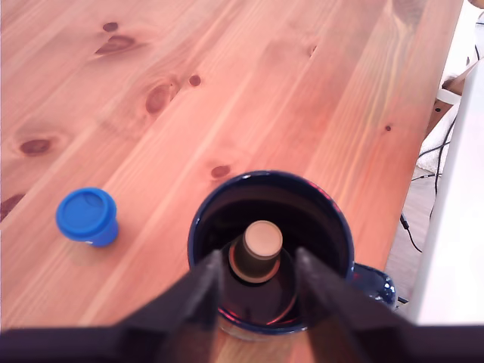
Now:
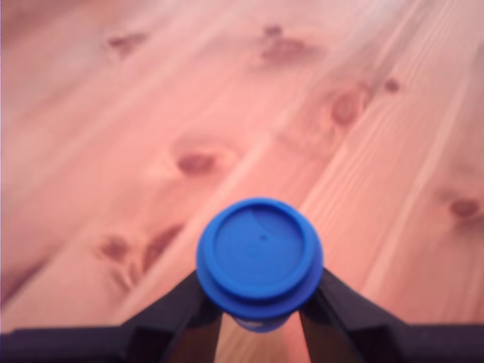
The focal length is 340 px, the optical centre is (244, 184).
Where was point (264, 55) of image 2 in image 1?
[100, 51]
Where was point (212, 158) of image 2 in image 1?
[49, 142]
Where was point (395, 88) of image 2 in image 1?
[197, 81]
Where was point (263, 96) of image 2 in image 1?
[95, 88]
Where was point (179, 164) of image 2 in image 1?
[21, 147]
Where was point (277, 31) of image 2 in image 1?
[114, 27]
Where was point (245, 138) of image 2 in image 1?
[76, 124]
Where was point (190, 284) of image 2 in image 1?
on the gripper
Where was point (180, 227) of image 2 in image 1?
[21, 195]
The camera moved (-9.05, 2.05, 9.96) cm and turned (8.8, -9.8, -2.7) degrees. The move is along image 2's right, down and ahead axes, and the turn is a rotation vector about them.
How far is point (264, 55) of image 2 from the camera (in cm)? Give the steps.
In image 1: (100, 51)
Lens distortion: small
Without the rotation = (100, 51) rotated by (-8.8, 9.8, 2.7) degrees = (174, 109)
Parallax in x = 174 - 264 = -90 px
Pixels from centre = 174 - 244 = -70 px
Depth = (focal length * move right - pixels from centre * move ahead) / parallax = (340 * (-9.05) - (-70) * 9.96) / (-90) = (-3077 - (-697.2)) / (-90) = -2379.8 / (-90) = 26.4 cm
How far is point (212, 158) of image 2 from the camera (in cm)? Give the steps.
In image 1: (49, 142)
Lens distortion: small
Without the rotation = (49, 142) rotated by (-8.8, 9.8, 2.7) degrees = (122, 189)
Parallax in x = 122 - 212 = -90 px
Pixels from centre = 122 - 244 = -122 px
Depth = (focal length * move right - pixels from centre * move ahead) / parallax = (340 * (-9.05) - (-122) * 9.96) / (-90) = (-3077 - (-1215.12)) / (-90) = -1861.88 / (-90) = 20.7 cm
